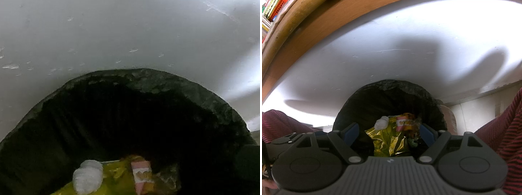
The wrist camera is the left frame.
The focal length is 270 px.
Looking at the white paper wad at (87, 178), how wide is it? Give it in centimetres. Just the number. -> 3.7
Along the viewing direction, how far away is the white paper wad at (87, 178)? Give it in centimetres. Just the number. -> 31.4
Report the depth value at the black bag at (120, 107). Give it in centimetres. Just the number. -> 27.9
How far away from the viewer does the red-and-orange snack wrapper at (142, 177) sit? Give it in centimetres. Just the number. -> 32.6
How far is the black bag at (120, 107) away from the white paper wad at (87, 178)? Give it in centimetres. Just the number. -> 9.3
